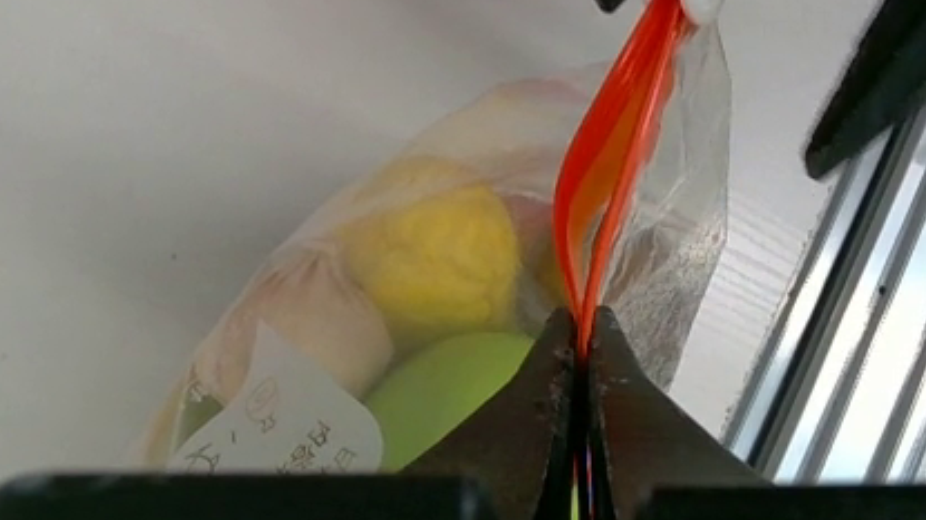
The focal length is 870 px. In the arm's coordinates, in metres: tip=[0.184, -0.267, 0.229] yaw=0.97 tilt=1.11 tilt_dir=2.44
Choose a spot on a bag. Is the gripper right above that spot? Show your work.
Bag: pixel (570, 190)
Where the gripper would land: (477, 379)
Error right in the image ~ -0.003 m
Error up in the image ~ 0.021 m
Image right, in the arm's axes = (cos(yaw), sin(yaw)) = (cos(0.97), sin(0.97)) = (0.565, 0.825)
Image up, in the arm's axes = (-sin(yaw), cos(yaw)) = (-0.825, 0.565)
Move = error right * image right + error up * image up = -0.003 * (0.565, 0.825) + 0.021 * (-0.825, 0.565) = (-0.019, 0.009) m
Target = tip + move = (0.184, -0.267) + (-0.019, 0.009) = (0.165, -0.258) m
Distance to move = sqrt((-0.019)**2 + 0.009**2) = 0.021 m
Lined up (within 0.02 m)? 0.021 >= 0.02, so no
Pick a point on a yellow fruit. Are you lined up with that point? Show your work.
Yellow fruit: pixel (431, 242)
Where the gripper would land: (477, 379)
Error right in the image ~ -0.023 m
Error up in the image ~ 0.032 m
Image right, in the arm's axes = (cos(yaw), sin(yaw)) = (cos(0.97), sin(0.97)) = (0.565, 0.825)
Image up, in the arm's axes = (-sin(yaw), cos(yaw)) = (-0.825, 0.565)
Move = error right * image right + error up * image up = -0.023 * (0.565, 0.825) + 0.032 * (-0.825, 0.565) = (-0.039, -0.001) m
Target = tip + move = (0.184, -0.267) + (-0.039, -0.001) = (0.145, -0.268) m
Distance to move = sqrt((-0.039)**2 + (-0.001)**2) = 0.039 m
Lined up (within 0.02 m)? 0.039 >= 0.02, so no
